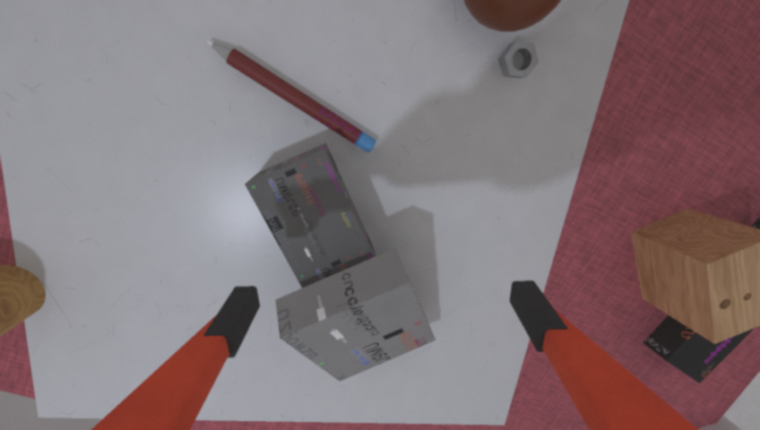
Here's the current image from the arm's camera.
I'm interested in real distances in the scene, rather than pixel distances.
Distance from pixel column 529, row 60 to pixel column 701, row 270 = 16.9 cm
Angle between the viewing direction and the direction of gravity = 18 degrees
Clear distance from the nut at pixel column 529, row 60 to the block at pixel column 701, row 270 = 14.9 cm
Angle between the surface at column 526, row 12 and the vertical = 34 degrees
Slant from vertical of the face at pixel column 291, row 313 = 31 degrees
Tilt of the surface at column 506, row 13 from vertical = 27 degrees
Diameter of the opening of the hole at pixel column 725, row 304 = 0.8 cm
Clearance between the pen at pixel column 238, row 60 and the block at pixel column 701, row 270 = 20.8 cm
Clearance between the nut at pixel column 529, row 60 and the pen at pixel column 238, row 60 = 9.1 cm
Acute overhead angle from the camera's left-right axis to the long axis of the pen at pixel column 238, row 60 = 33 degrees
